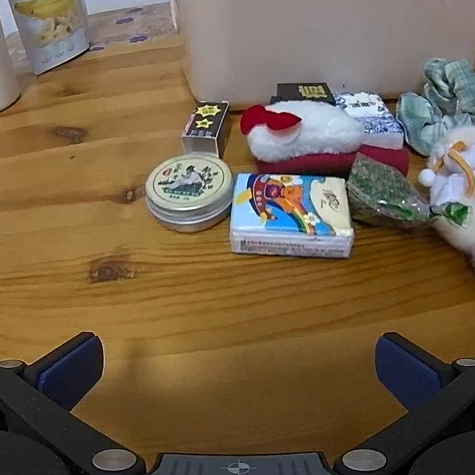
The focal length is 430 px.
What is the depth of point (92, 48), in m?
0.481
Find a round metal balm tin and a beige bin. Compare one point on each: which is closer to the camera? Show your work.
Round metal balm tin: pixel (189, 190), depth ≈ 24.1 cm
Beige bin: pixel (347, 18), depth ≈ 27.5 cm
Comparison: 24.1 < 27.5
Closer: round metal balm tin
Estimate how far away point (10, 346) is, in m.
0.192
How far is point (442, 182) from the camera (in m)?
0.244
